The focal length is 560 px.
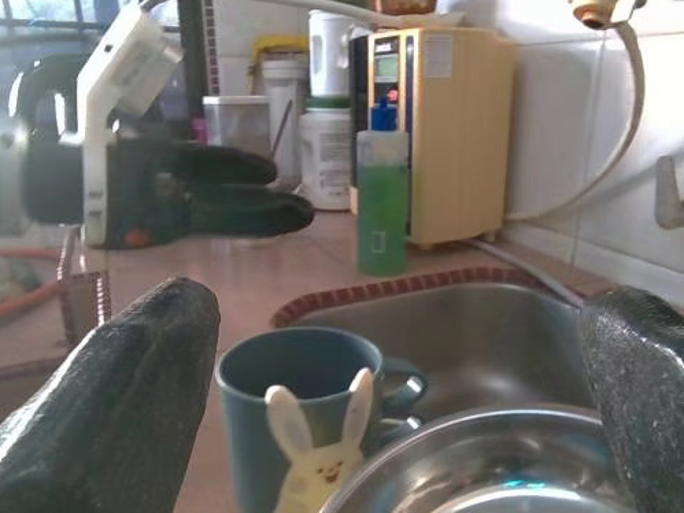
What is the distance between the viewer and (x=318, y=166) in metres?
0.988

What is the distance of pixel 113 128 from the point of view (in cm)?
26.4

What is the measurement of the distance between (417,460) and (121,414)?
18.6 centimetres

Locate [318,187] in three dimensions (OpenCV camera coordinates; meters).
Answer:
(-0.040, -0.125, 1.000)

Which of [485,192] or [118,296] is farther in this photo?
[485,192]

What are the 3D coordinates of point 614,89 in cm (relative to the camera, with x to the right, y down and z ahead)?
(31.4, -19.1, 62.1)

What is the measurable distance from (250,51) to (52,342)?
762mm

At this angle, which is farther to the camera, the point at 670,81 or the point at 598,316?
the point at 670,81

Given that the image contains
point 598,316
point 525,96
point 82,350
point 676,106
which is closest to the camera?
point 82,350

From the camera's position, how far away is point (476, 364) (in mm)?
700

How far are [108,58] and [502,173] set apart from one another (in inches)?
24.11

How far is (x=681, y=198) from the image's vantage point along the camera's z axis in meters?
0.542

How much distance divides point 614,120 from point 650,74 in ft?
0.204

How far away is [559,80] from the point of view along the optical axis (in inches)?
27.34

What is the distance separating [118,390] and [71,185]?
0.224 m

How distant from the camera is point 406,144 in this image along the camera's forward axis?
0.654 meters

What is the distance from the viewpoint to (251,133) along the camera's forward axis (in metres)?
0.993

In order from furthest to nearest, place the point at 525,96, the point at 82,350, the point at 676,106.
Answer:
the point at 525,96, the point at 676,106, the point at 82,350

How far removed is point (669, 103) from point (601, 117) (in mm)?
89

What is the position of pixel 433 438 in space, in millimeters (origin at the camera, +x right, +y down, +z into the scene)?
(39, 77, 228)

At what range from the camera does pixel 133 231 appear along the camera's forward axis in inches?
10.42

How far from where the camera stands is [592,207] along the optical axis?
26.33 inches
